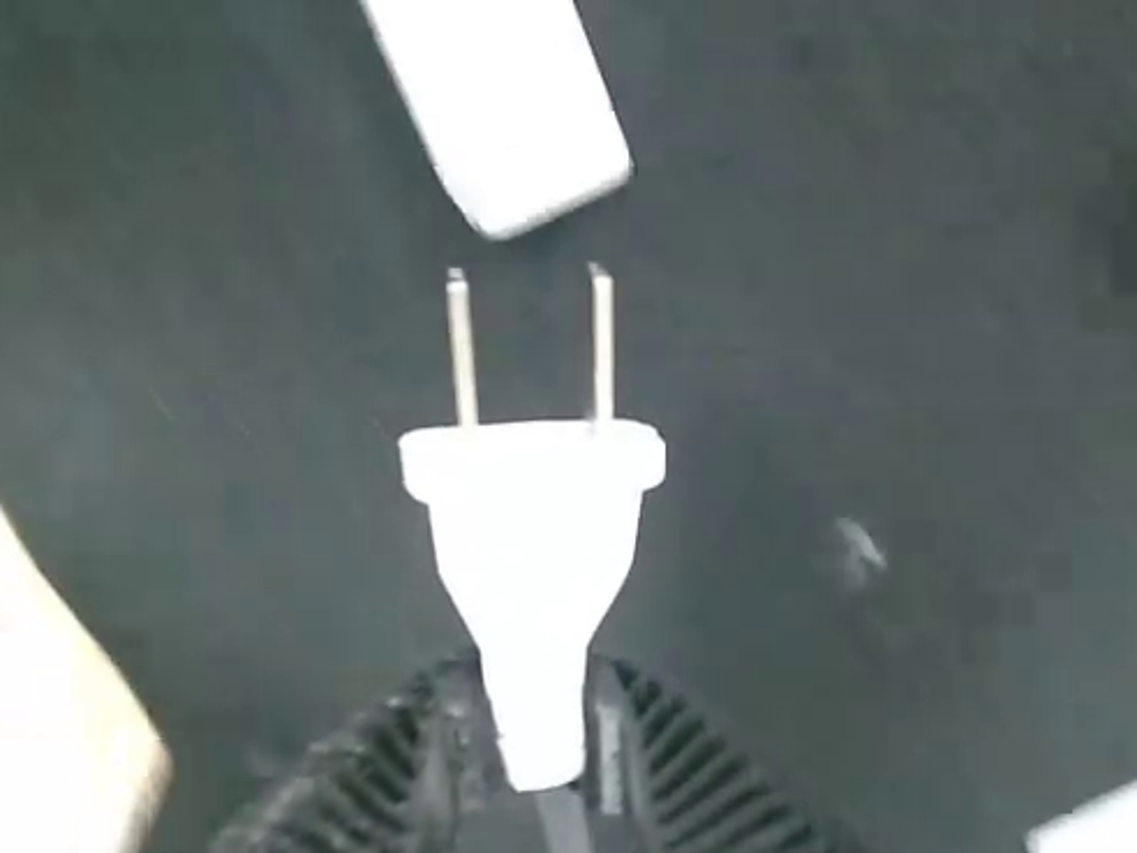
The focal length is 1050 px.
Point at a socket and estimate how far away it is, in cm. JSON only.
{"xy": [495, 98], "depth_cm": 18.5}
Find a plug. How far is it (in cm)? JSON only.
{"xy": [530, 521], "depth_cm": 11.5}
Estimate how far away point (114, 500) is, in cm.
20.0
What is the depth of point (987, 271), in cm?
23.0
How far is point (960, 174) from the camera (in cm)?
22.1
